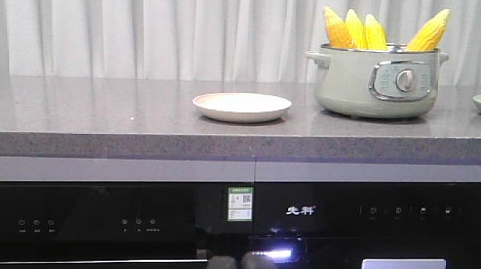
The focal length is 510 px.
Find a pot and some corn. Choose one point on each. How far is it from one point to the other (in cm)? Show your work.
Pot: pixel (391, 83), depth ≈ 92.8 cm
Corn: pixel (338, 35), depth ≈ 98.5 cm
Offset in the image plane ≈ 13.2 cm
Depth offset = 98.5 − 92.8 = 5.7 cm
Distance = √(offset in the image plane² + depth offset²) = √(13.2² + 5.7²) = 14.4 cm
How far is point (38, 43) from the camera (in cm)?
140.0
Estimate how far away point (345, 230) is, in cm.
91.5
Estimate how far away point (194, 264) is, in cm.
90.0
